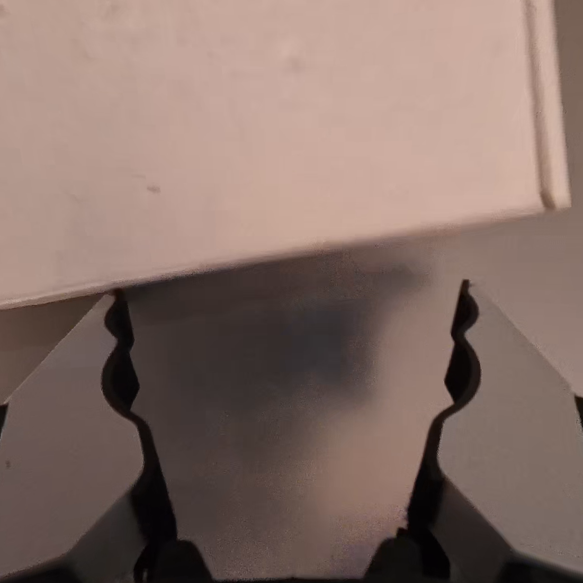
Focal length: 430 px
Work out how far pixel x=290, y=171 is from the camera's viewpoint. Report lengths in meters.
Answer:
The range from the camera to pixel x=290, y=171 is 0.100 m.
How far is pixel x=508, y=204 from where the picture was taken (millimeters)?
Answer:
From where the picture was taken, pixel x=508, y=204 is about 105 mm away.
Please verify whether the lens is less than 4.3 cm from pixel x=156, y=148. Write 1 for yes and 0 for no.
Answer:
0
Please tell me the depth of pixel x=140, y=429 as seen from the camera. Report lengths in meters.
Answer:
The depth of pixel x=140, y=429 is 0.078 m.
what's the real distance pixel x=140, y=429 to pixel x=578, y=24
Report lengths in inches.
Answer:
As the crow flies, pixel x=140, y=429 to pixel x=578, y=24 is 7.8 in.
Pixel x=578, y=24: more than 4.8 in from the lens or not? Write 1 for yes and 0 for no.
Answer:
1
